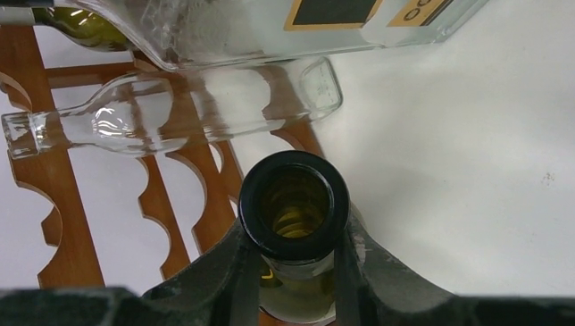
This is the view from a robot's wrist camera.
The spot at pixel (345,221) further away than the spot at pixel (143,39)? Reply YES or NO.
NO
Which has the lower depth value, the spot at pixel (220,212) or the spot at pixel (103,202)?
spot at pixel (220,212)
Now find how far the spot at pixel (345,221) is from the spot at pixel (543,144). I need it in metres.
0.178
Say the depth of the spot at pixel (503,263). I need it in metres.
0.257
